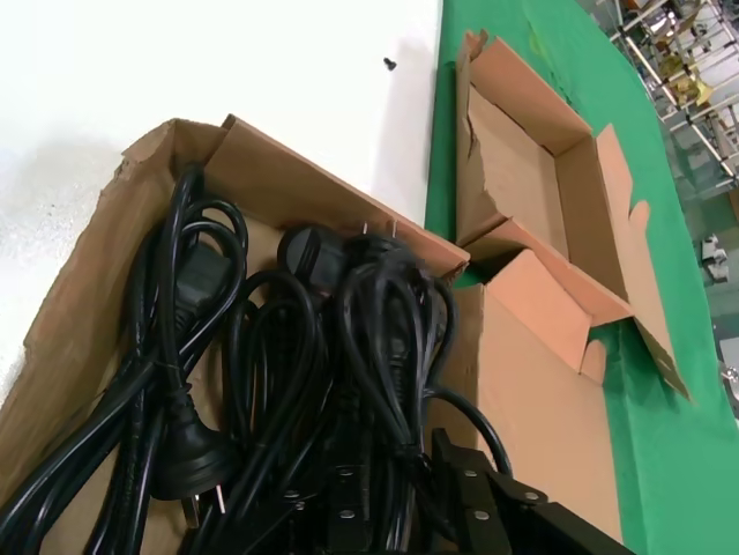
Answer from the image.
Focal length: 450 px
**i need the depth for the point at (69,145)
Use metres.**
Its depth is about 0.229 metres.

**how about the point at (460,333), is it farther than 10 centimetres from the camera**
yep

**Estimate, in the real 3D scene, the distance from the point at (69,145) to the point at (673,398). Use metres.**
My estimate is 0.637 metres.

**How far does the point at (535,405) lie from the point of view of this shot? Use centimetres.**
About 33.7 centimetres.

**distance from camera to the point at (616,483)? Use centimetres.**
Maybe 40.3 centimetres.

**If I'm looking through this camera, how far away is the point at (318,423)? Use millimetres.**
Depth: 222 millimetres.

